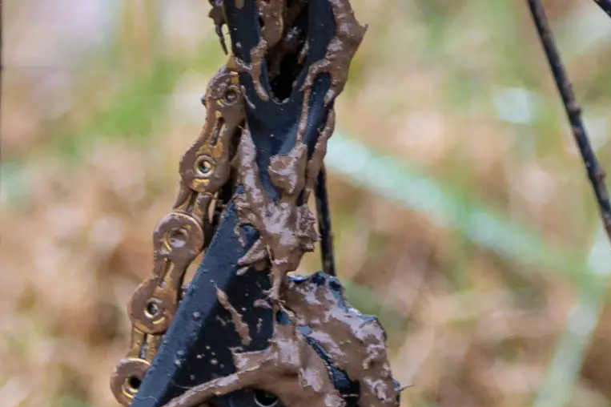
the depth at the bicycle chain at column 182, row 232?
Maybe 23.5 cm.
